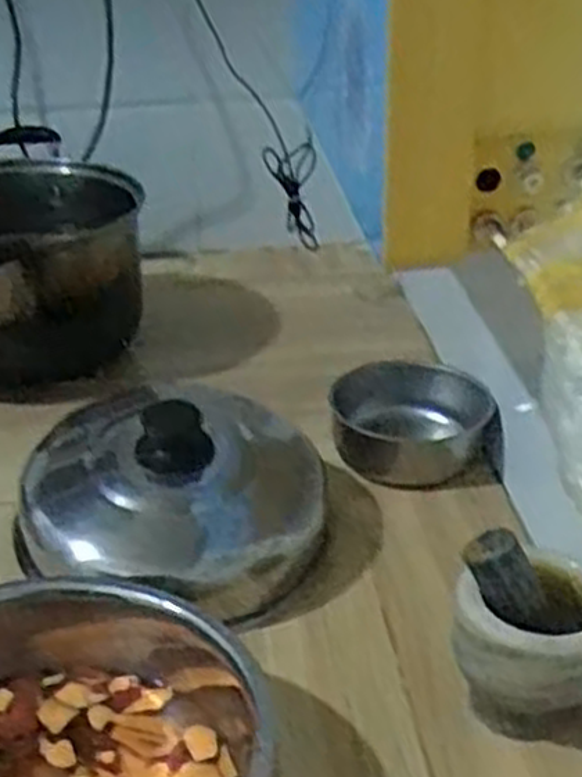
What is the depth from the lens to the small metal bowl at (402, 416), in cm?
100.1
